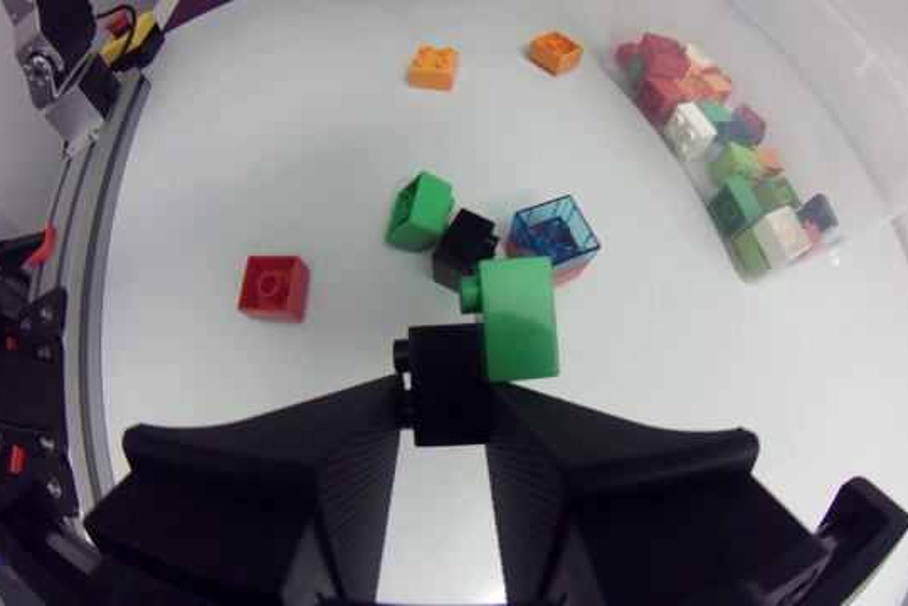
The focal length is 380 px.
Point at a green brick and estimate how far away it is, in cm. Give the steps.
Position in the image: (422, 201)
Edges: (409, 249), (433, 177)
Apparent span = sqrt((433 - 409)^2 + (249 - 177)^2) = 76 px
Real span: about 4.0 cm
Distance = focal length * real span / apparent span = 380 * 4.0 / 76 = 20.0 cm
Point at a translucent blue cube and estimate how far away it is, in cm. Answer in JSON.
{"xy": [550, 228], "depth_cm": 17.9}
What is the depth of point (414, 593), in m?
0.148
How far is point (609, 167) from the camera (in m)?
0.238
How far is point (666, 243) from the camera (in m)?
0.217
